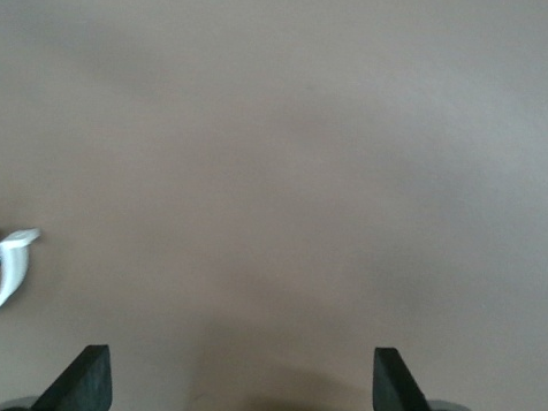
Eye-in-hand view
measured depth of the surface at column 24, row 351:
50.7 cm
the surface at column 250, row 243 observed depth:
45.8 cm
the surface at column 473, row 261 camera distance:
47.2 cm
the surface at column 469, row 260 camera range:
47.2 cm
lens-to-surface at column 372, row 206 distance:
44.4 cm
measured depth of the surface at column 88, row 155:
41.7 cm
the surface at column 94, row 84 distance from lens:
39.2 cm
